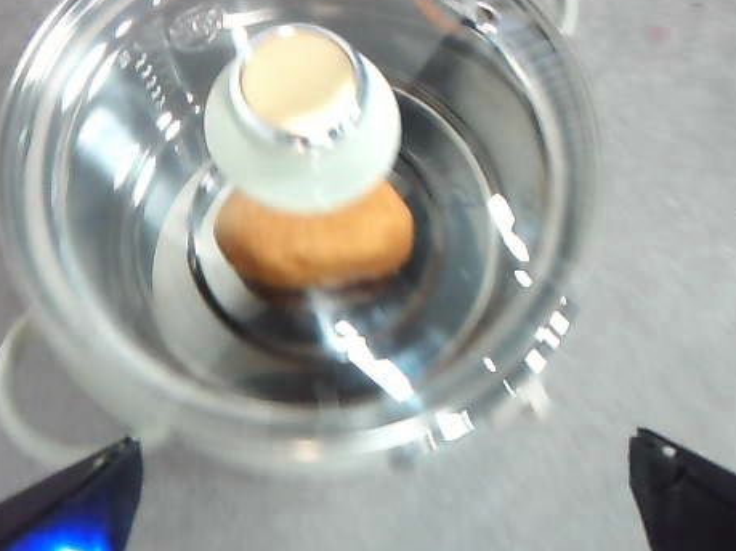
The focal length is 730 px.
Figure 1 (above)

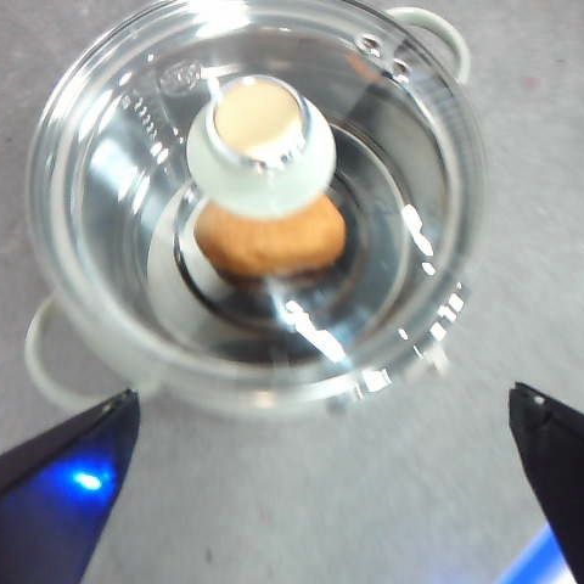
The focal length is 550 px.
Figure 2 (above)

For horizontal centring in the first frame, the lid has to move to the left.
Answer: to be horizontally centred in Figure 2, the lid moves left.
